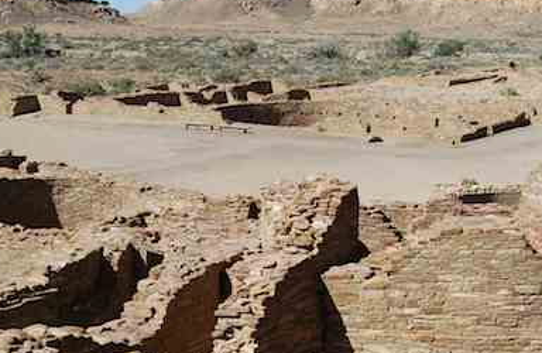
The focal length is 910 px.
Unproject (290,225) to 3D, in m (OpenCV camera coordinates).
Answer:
(0.19, 0.48, 8.94)

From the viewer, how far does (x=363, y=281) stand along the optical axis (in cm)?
863

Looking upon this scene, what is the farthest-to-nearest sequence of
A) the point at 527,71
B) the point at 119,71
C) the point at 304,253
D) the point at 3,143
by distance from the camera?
the point at 119,71 → the point at 527,71 → the point at 3,143 → the point at 304,253

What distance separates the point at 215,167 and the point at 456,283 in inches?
646

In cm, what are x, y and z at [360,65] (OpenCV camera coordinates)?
(553, -680, 5634)

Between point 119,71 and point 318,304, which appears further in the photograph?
point 119,71

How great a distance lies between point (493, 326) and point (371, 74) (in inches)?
1658

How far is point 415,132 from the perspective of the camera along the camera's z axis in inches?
1139

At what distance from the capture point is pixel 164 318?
7923 millimetres

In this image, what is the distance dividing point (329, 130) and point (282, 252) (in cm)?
2229

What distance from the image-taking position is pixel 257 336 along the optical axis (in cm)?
765

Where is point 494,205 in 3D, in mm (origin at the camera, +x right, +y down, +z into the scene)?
(3103, 405, 12572)

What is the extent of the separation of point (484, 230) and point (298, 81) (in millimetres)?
35702

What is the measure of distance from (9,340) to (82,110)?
27225mm

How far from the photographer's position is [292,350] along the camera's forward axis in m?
8.27

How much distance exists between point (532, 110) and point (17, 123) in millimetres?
18382

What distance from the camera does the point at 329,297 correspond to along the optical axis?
8.69 metres

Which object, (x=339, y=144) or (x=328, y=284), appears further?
(x=339, y=144)

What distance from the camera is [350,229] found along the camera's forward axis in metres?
9.36

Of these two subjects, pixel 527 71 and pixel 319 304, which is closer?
pixel 319 304

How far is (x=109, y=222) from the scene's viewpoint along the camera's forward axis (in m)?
12.6

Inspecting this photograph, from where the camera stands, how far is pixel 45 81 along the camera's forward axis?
4598 cm

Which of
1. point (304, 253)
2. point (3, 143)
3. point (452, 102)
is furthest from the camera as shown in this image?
point (452, 102)
